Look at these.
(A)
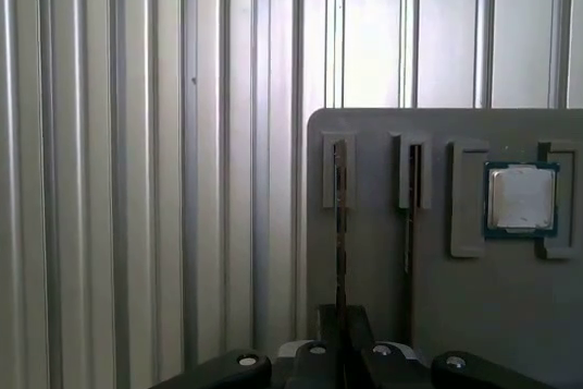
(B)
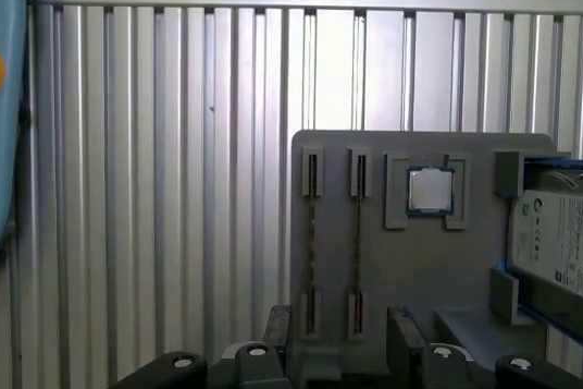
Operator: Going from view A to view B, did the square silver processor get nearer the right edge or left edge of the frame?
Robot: Left edge.
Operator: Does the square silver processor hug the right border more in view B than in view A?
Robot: No.
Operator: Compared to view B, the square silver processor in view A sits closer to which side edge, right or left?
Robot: Right.
